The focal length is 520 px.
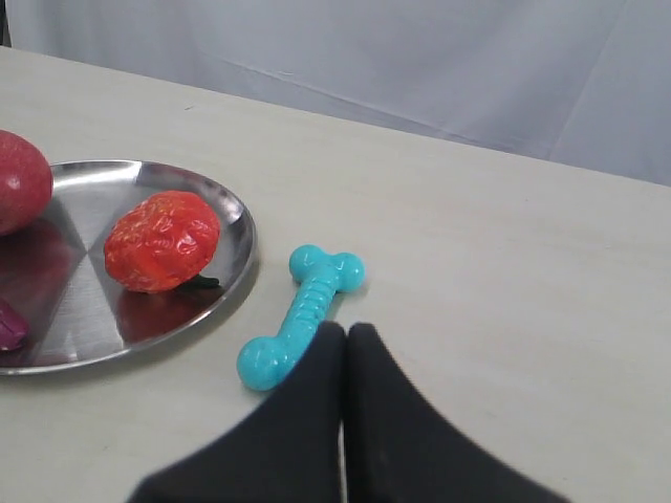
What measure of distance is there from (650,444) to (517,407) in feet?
0.261

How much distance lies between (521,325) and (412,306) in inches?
3.25

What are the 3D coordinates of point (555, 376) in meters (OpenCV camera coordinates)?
(0.150, 0.099, 0.355)

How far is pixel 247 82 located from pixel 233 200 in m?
0.722

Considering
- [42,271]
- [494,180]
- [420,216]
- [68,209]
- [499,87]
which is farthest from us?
[499,87]

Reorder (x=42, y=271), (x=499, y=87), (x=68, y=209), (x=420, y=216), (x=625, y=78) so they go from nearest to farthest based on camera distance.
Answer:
(x=42, y=271) < (x=68, y=209) < (x=420, y=216) < (x=625, y=78) < (x=499, y=87)

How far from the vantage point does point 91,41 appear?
3.652 feet

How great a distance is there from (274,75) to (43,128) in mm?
587

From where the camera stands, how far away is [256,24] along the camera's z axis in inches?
41.05

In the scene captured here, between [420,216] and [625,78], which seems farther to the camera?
[625,78]

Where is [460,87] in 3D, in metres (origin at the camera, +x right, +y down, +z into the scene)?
(0.245, -0.278, 1.007)

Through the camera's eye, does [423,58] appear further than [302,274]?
Yes

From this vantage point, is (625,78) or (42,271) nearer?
(42,271)

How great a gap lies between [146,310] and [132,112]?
1.208 feet

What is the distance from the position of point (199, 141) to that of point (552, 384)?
0.442m

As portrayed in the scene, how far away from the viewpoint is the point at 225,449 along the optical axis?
0.065 metres

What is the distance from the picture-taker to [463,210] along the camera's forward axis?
0.528m

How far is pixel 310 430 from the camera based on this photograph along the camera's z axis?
0.236ft

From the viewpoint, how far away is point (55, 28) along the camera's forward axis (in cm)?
112.0

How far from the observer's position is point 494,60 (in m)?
0.960

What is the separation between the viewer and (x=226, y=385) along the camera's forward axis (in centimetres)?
32.2

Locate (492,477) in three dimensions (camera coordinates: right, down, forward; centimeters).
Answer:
(1.8, 2.9, 6.1)

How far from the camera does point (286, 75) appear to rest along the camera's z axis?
43.02 inches
